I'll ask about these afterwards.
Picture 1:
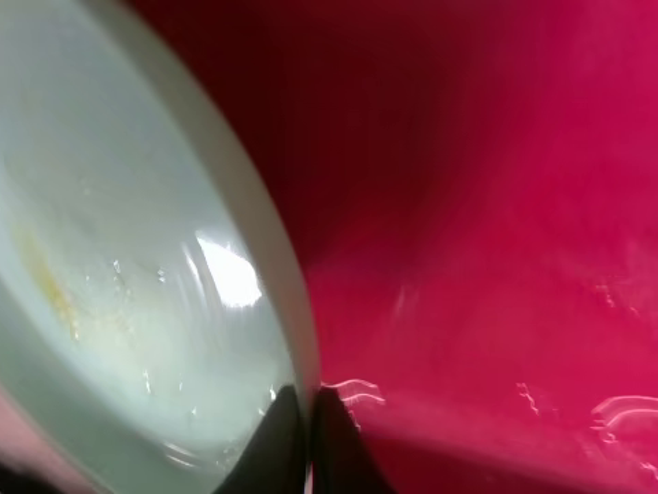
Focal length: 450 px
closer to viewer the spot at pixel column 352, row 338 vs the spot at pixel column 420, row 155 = The spot at pixel column 420, row 155.
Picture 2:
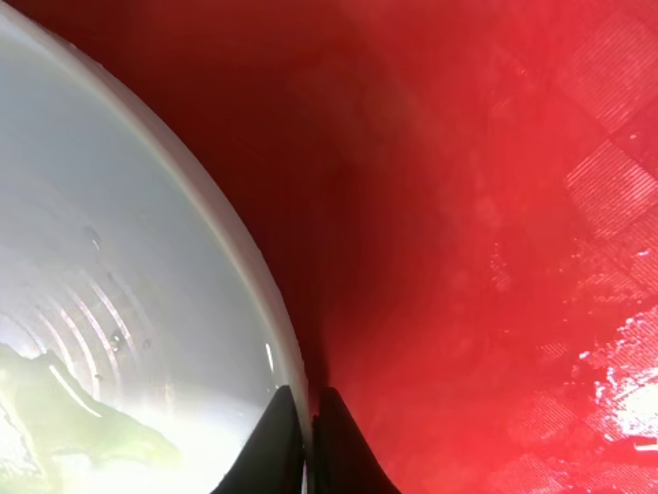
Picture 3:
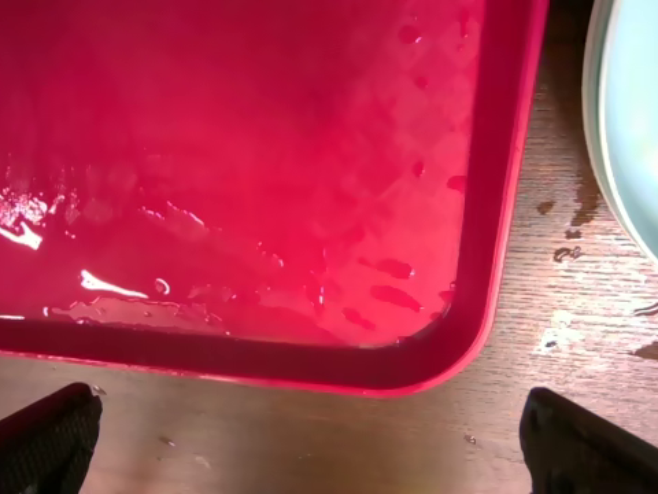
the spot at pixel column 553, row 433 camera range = 86 mm.
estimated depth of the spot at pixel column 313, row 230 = 182 mm.
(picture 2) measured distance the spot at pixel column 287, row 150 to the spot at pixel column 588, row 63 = 48 mm.
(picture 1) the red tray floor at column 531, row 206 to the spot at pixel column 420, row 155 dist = 26 mm.
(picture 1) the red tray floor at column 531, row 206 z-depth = 95 mm.
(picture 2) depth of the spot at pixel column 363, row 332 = 91 mm.
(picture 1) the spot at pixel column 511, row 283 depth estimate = 104 mm.
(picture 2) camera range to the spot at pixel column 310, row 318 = 93 mm.
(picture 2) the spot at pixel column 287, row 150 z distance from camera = 81 mm.
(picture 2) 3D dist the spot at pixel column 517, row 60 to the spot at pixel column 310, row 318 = 60 mm.
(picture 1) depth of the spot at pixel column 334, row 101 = 104 mm.
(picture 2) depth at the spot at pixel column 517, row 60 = 67 mm.
